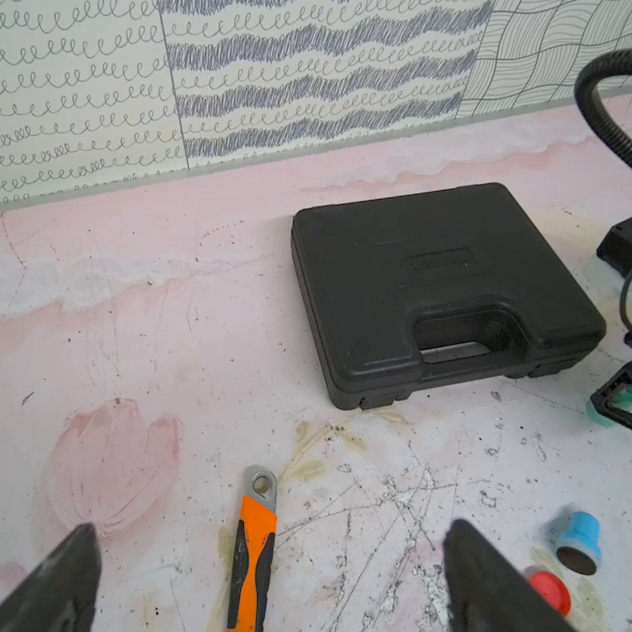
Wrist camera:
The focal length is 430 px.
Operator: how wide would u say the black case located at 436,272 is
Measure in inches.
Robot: It measures about 9.2 in.
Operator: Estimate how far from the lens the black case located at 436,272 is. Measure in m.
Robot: 0.380 m, roughly.
